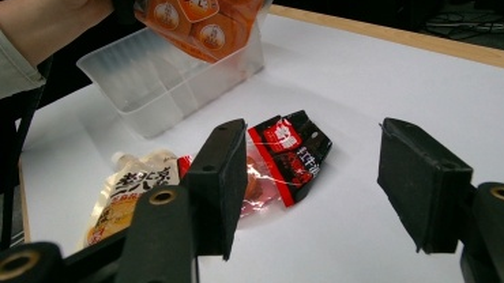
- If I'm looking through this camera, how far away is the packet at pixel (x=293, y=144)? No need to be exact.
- It's about 12 in away.
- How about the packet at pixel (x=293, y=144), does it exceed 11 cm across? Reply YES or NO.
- NO
